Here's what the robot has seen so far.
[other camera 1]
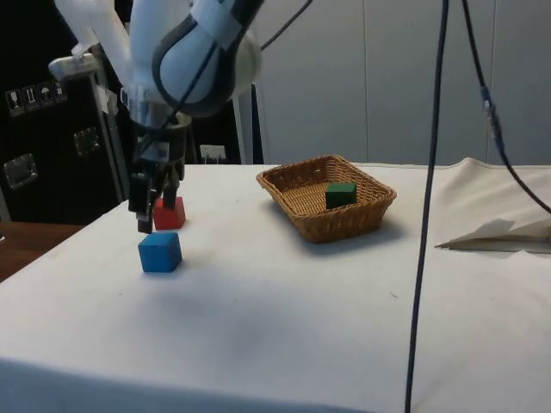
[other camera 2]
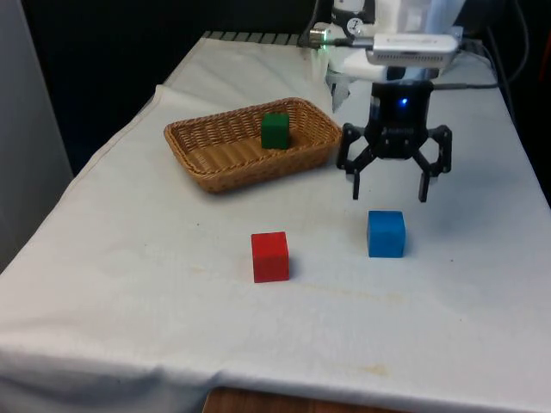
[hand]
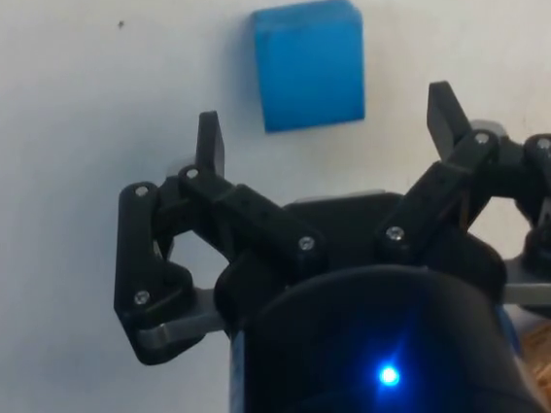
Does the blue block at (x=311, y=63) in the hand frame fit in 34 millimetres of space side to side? no
